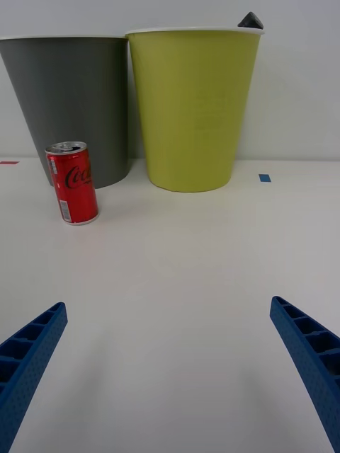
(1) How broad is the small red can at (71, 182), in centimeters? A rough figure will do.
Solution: 5 cm
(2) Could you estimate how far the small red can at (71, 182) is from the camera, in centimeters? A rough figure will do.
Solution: 35 cm
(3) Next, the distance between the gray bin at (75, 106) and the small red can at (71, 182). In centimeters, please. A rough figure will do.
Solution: 14 cm
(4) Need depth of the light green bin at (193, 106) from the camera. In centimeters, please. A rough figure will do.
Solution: 39 cm
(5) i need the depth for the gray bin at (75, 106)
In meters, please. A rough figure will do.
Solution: 0.41 m
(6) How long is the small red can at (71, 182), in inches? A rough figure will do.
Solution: 4 in
